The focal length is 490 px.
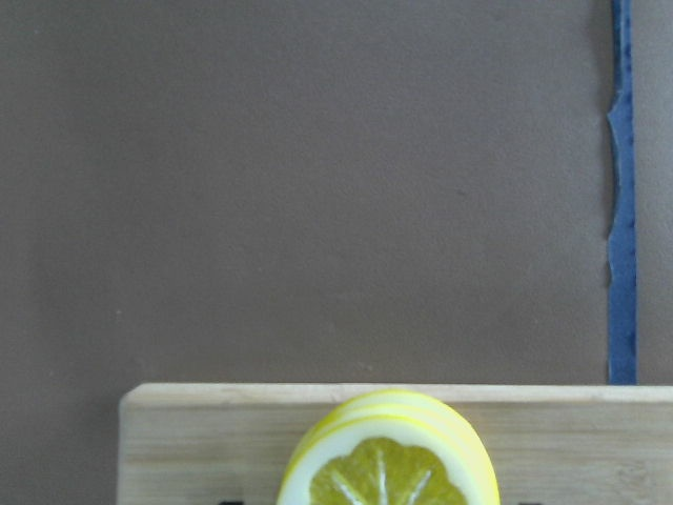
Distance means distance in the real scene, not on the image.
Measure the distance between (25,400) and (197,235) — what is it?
0.256 feet

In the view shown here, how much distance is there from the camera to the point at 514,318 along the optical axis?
167mm

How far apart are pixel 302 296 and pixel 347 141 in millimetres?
55

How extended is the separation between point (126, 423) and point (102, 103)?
105 mm

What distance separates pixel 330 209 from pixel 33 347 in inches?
4.28

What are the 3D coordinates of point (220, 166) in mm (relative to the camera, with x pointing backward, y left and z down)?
(-165, 40, -29)

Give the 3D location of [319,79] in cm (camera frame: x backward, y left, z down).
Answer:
(-16.7, 0.6, -5.9)

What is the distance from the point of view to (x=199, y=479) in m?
0.150

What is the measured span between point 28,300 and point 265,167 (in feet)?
0.295

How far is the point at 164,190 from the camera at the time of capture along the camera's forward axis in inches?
6.46

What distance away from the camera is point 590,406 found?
152mm

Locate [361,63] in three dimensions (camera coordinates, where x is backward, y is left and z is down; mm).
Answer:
(-168, -8, -65)

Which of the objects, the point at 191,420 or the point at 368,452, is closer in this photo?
the point at 368,452

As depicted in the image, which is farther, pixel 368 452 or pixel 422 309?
pixel 422 309

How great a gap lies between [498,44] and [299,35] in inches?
2.74

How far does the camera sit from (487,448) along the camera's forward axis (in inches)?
5.91

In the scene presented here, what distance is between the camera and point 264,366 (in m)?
0.163

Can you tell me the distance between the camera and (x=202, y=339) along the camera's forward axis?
16.3 cm

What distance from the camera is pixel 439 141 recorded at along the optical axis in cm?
16.8

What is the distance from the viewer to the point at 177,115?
0.165m
